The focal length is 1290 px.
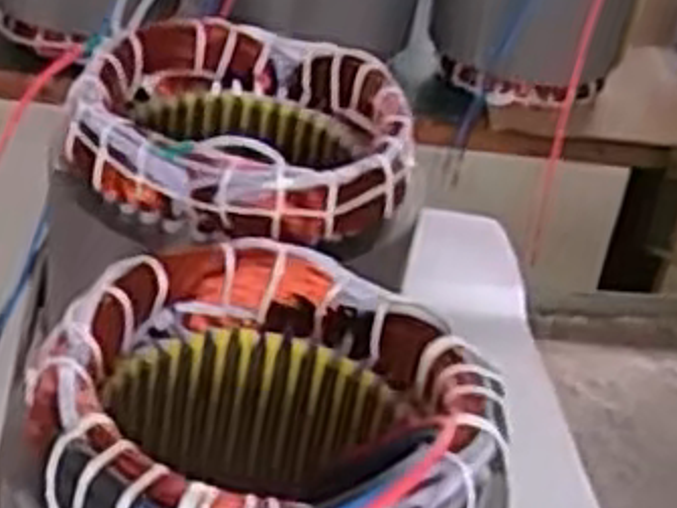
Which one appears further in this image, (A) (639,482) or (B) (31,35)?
(B) (31,35)

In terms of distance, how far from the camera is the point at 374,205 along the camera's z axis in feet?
1.68

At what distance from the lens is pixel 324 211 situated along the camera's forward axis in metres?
0.50

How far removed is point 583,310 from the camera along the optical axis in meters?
0.74

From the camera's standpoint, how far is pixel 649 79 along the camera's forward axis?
46.20 inches

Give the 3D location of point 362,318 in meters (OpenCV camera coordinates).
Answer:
(0.008, 0.022, 0.445)

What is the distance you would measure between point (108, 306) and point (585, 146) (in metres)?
0.72

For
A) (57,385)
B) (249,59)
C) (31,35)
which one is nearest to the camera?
(57,385)

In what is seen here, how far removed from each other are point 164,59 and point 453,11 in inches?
19.82

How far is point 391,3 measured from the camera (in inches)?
42.52

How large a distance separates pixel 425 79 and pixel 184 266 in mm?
731

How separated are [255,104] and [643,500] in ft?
0.87

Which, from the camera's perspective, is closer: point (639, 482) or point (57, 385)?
point (57, 385)

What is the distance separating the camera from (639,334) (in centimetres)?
73.9

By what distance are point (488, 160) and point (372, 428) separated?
662 millimetres

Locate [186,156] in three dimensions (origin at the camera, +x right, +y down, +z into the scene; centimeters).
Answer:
(-5.7, -3.6, 48.5)

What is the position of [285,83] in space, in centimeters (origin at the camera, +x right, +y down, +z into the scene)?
(-2.5, -7.9, 60.6)

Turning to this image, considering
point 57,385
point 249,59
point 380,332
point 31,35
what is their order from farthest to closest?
point 31,35 > point 249,59 > point 380,332 > point 57,385

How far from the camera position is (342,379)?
17.76 inches

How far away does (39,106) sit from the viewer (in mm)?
1050

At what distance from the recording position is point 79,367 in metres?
0.38

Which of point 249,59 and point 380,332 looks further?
point 249,59
